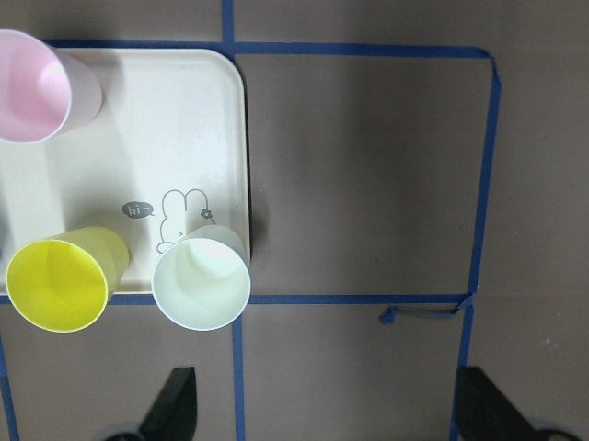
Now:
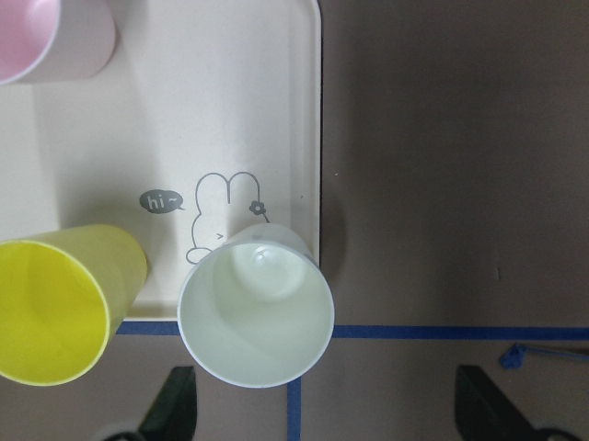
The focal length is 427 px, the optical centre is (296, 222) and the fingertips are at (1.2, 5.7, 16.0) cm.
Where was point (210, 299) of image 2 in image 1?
[174, 277]
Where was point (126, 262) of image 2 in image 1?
[115, 252]
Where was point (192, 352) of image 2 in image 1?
[163, 310]
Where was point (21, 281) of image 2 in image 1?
[43, 267]
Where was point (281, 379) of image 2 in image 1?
[221, 325]
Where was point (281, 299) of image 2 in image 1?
[221, 277]
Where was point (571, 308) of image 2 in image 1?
[427, 281]
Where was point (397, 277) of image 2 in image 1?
[307, 261]
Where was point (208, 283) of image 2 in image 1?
[172, 266]
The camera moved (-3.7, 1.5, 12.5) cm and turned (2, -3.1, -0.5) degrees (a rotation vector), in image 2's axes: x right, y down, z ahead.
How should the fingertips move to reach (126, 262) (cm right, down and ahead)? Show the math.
In image 1: (115, 252)
Lens distortion: small
Without the rotation = (115, 252) rotated by (-2, 3.1, 0.5) degrees = (141, 265)
Disparity in x = 141 - 126 = 15 px
Pixels from centre = 141 - 296 = -155 px
Depth = (focal length * move right - pixels from centre * move ahead) / disparity = (427 * (-3.7) - (-155) * 12.5) / 15 = (-1579.9 - (-1937.5)) / 15 = 357.6 / 15 = 23.8 cm
Right of the camera = (x - centre x) * depth / focal length = (126 - 296) * 23.8 / 427 = -9.5 cm
Down from the camera = (y - centre y) * depth / focal length = (262 - 222) * 23.8 / 427 = 2.2 cm
Offset = (right, down, depth) - fingertips = (-9.5, 2.2, 23.8) - (1.2, 5.7, 16.0) = (-10.7, -3.5, 7.8) cm
Would closing now pinch that exact spot? no
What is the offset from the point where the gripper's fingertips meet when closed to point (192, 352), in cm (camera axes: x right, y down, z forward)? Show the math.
In image 1: (163, 310)
Lens distortion: small
Without the rotation = (163, 310) rotated by (-2, 3.1, 0.5) degrees = (186, 323)
Disparity in y = 323 - 352 = -29 px
Pixels from centre = 323 - 222 = 101 px
Depth = (focal length * move down - pixels from centre * move ahead) / disparity = (427 * 1.5 - 101 * 12.5) / (-29) = (640.5 - 1262.5) / (-29) = -622 / (-29) = 21.4 cm
Right of the camera = (x - centre x) * depth / focal length = (192 - 296) * 21.4 / 427 = -5.2 cm
Down from the camera = (y - centre y) * depth / focal length = (352 - 222) * 21.4 / 427 = 6.5 cm
Offset = (right, down, depth) - fingertips = (-5.2, 6.5, 21.4) - (1.2, 5.7, 16.0) = (-6.4, 0.8, 5.4) cm
Would closing now pinch that exact spot? no
